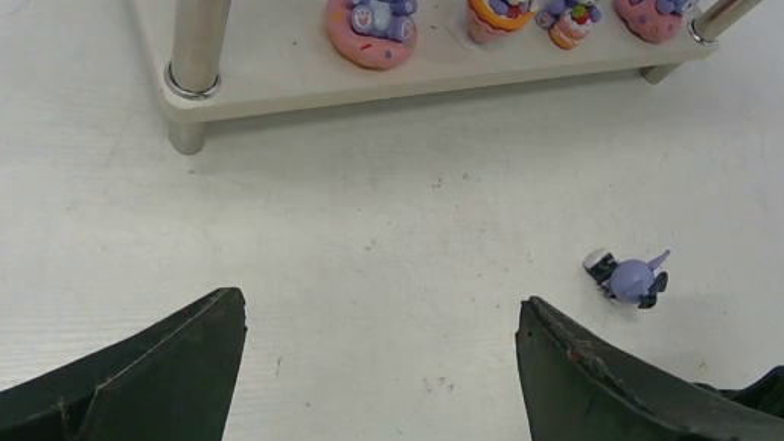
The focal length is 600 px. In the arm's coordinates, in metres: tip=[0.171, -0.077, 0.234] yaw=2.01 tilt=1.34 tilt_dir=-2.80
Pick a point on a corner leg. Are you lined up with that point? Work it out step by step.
Corner leg: pixel (186, 136)
Spot straight below the gripper: (244, 420)
Error right in the picture ≈ -0.059 m
Error up in the picture ≈ 0.161 m
Picture right, in the arm's axes = (cos(yaw), sin(yaw)) = (cos(2.01), sin(2.01)) = (-0.425, 0.905)
Picture up, in the arm's axes = (-sin(yaw), cos(yaw)) = (-0.905, -0.425)
Move = error right * picture right + error up * picture up = -0.059 * (-0.425, 0.905) + 0.161 * (-0.905, -0.425) = (-0.121, -0.122) m
Target = tip + move = (0.171, -0.077) + (-0.121, -0.122) = (0.050, -0.199) m
Length of the move = sqrt((-0.121)^2 + (-0.122)^2) = 0.172 m
Lined up (within 0.02 m)? 0.172 >= 0.02, so no
